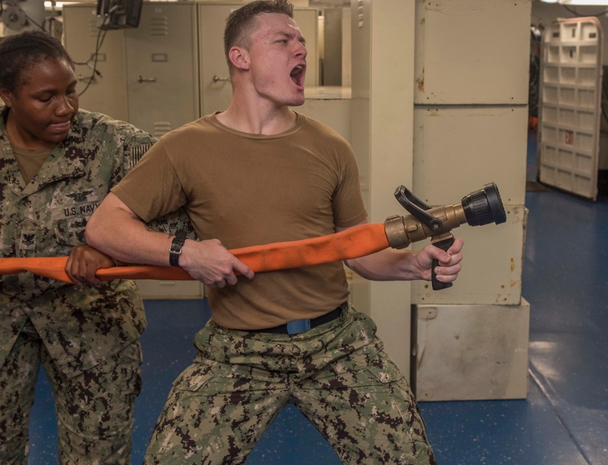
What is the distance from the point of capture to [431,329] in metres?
4.18

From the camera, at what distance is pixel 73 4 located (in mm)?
6035

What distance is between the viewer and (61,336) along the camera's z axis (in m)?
2.32

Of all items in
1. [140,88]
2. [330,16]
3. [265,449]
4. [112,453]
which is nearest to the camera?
[112,453]

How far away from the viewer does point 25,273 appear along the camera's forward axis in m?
2.30

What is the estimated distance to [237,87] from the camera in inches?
86.8

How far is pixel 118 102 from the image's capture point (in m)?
6.21

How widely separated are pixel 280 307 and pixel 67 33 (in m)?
4.66

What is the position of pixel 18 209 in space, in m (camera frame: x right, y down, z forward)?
(-0.85, -0.07, 2.29)

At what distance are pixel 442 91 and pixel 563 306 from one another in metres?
2.60

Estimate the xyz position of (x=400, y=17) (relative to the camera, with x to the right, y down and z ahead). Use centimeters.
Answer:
(47, -104, 382)

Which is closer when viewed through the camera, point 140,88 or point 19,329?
point 19,329

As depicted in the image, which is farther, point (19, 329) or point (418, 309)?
point (418, 309)

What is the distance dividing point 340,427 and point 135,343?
0.79 meters

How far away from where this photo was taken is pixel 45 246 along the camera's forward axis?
2.30m

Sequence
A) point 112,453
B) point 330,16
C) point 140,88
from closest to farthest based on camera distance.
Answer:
point 112,453
point 140,88
point 330,16

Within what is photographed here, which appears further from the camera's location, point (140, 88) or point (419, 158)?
point (140, 88)

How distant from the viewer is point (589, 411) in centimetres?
412

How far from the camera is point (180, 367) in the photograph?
472 centimetres

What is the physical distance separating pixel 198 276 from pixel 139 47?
434 centimetres

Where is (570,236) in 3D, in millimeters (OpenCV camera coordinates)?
(2675, 37, 8080)

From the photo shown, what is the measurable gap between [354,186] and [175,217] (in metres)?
0.52

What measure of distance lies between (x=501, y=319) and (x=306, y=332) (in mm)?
2341
